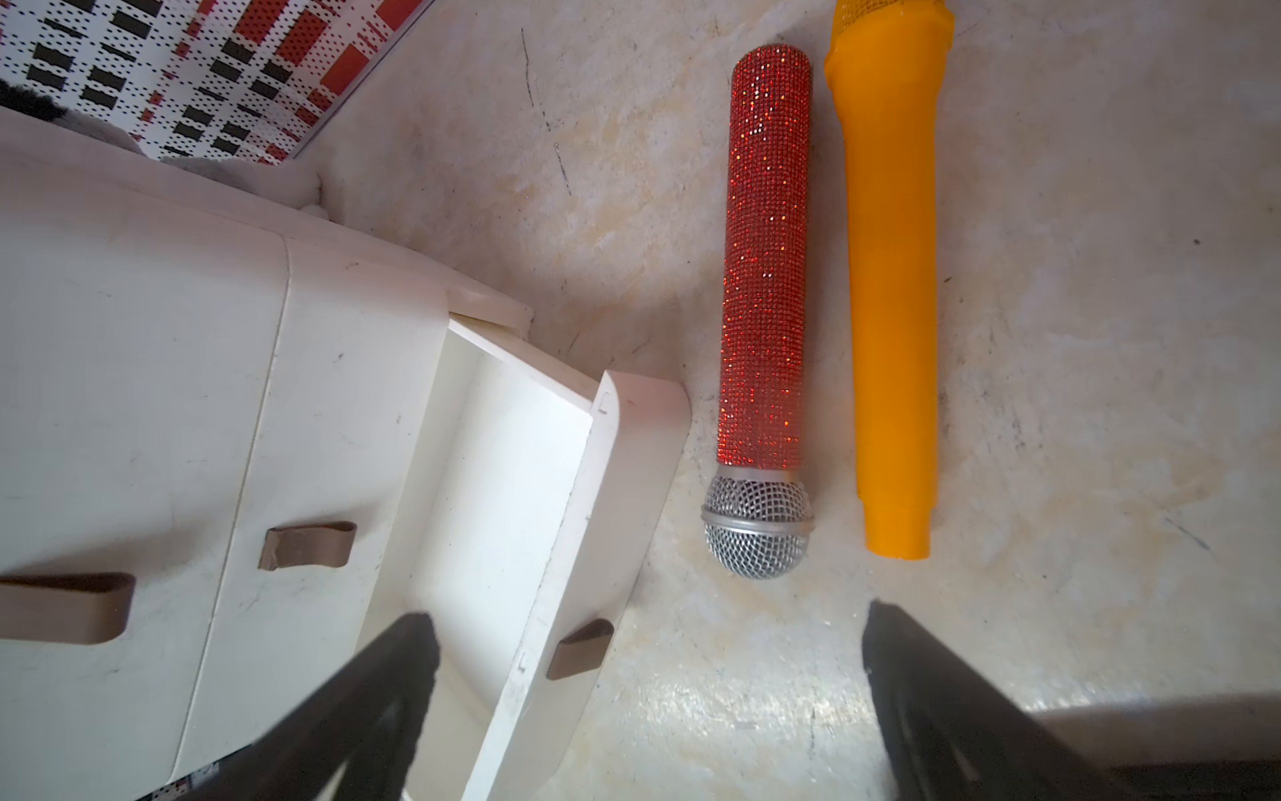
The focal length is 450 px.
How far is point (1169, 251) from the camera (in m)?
0.168
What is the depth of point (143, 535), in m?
0.164
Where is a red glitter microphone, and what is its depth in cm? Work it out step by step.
Pixel: (758, 515)
Endpoints: (756, 49), (757, 578)
Size in pixels = sqrt((757 - 756)^2 + (578 - 49)^2) = 529 px
True size ≈ 23.1 cm
Depth = focal length * true size / size in pixels = 450 * 23.1 / 529 = 19.7 cm
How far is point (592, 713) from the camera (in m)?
0.283
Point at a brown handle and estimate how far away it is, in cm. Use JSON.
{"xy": [317, 543], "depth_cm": 21.3}
